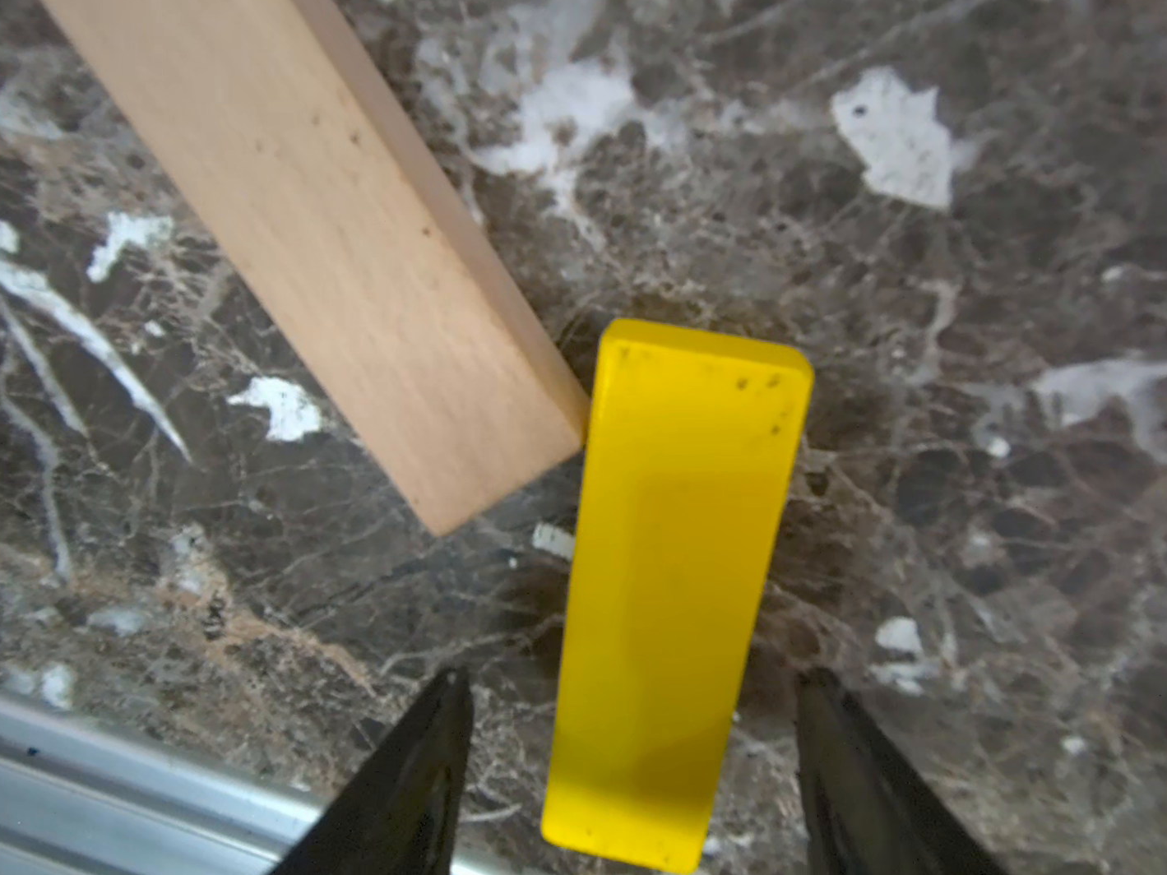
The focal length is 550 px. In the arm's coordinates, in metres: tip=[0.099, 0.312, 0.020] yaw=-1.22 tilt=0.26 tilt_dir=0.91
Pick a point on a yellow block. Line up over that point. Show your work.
Yellow block: pixel (678, 575)
Spot straight below the gripper: (633, 701)
Offset right in the picture ≈ 0.008 m
Offset up in the picture ≈ 0.025 m
Picture right, in the arm's axes = (cos(yaw), sin(yaw)) = (cos(-1.22), sin(-1.22)) = (0.344, -0.939)
Picture up, in the arm's axes = (-sin(yaw), cos(yaw)) = (0.939, 0.344)
Move = offset right × picture right + offset up × picture up = 0.008 × (0.344, -0.939) + 0.025 × (0.939, 0.344) = (0.026, 0.001) m
New position = tip + move = (0.099, 0.312) + (0.026, 0.001) = (0.125, 0.313) m
Length of the move = √(0.026² + 0.001²) = 0.026 m
Lined up before moving (within 0.02 m)? 0.026 ≥ 0.02, so no
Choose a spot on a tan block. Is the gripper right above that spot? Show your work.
Tan block: pixel (299, 206)
Spot straight below the gripper: (633, 701)
Offset right in the picture ≈ -0.047 m
Offset up in the picture ≈ 0.076 m
Picture right, in the arm's axes = (cos(yaw), sin(yaw)) = (cos(-1.22), sin(-1.22)) = (0.344, -0.939)
Picture up, in the arm's axes = (-sin(yaw), cos(yaw)) = (0.939, 0.344)
Move = offset right × picture right + offset up × picture up = -0.047 × (0.344, -0.939) + 0.076 × (0.939, 0.344) = (0.055, 0.070) m
New position = tip + move = (0.099, 0.312) + (0.055, 0.070) = (0.154, 0.382) m
Length of the move = √(0.055² + 0.070²) = 0.089 m
Lined up (within 0.02 m)? 0.089 ≥ 0.02, so no
